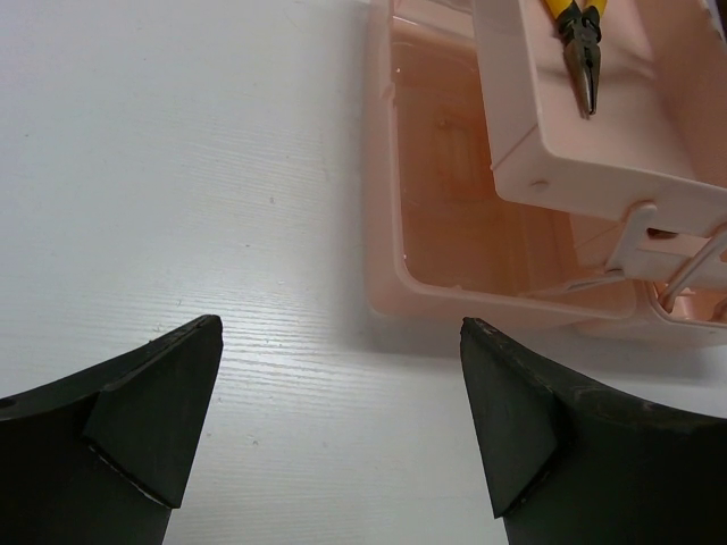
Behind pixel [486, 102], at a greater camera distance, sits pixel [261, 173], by 15.1 cm.
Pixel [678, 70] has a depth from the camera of 32.2 cm.
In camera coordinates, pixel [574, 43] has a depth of 29.5 cm.
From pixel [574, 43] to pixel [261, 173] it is 26.9 cm.
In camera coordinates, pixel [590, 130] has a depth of 28.3 cm.
